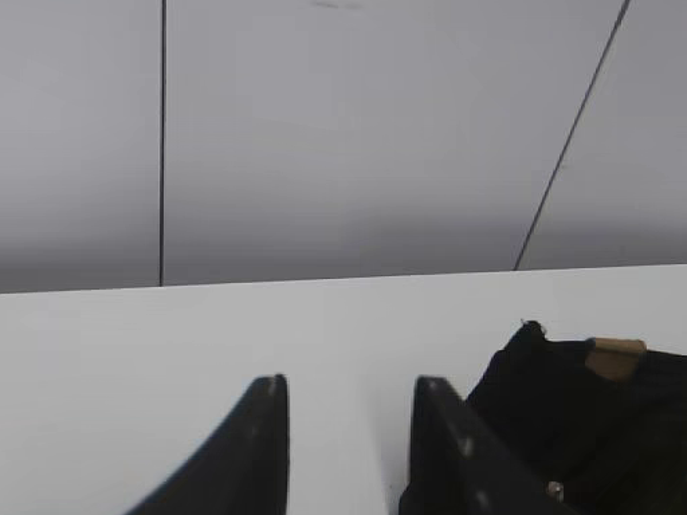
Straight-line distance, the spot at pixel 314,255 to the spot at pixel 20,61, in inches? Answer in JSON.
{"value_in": 13.1}

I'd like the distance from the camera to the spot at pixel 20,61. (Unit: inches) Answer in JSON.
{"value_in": 20.3}

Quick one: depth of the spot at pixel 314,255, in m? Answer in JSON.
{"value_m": 0.715}

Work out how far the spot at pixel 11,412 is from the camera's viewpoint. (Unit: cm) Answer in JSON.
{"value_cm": 42.3}

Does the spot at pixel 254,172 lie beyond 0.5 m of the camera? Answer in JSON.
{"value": true}

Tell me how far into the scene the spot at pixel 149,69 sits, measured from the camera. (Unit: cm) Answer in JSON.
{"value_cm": 54.3}

